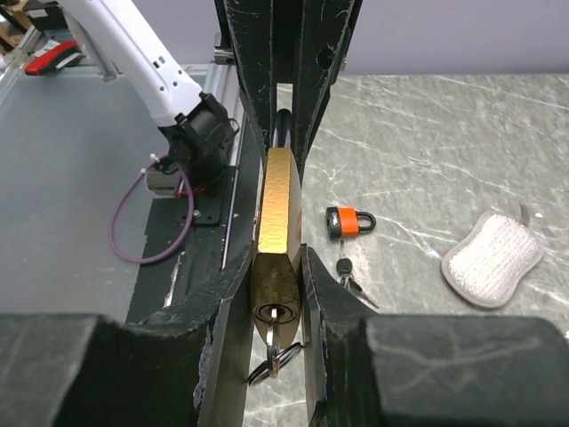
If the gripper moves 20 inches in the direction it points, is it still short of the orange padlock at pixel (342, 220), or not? No.
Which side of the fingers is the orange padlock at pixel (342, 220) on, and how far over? Right: 3 inches.
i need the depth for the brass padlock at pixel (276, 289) About 5 inches.
